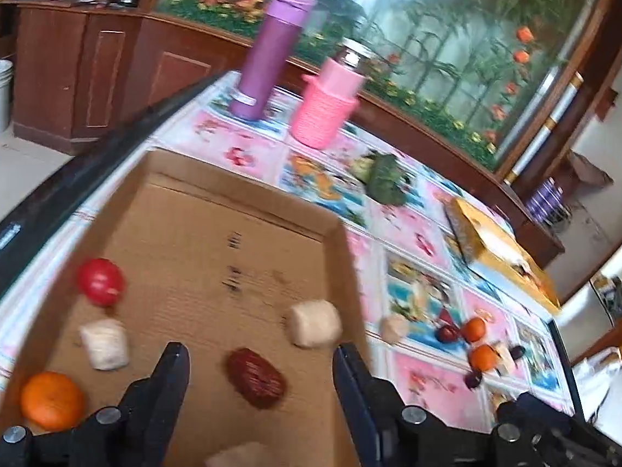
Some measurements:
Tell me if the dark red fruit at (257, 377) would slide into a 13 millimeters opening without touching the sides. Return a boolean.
False

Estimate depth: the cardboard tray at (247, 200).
Around 325 millimeters

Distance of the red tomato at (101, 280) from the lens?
Around 194 millimeters

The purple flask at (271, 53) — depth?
Around 429 millimeters

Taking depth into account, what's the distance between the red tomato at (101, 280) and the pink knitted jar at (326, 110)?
Around 418 millimeters

